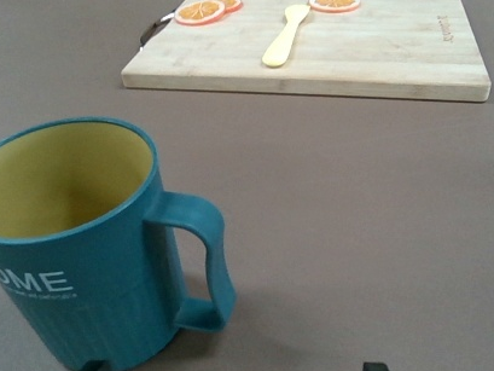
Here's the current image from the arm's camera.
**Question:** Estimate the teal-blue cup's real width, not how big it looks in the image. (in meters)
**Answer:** 0.077

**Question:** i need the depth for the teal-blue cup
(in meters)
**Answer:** 0.238

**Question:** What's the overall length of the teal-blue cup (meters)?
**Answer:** 0.119

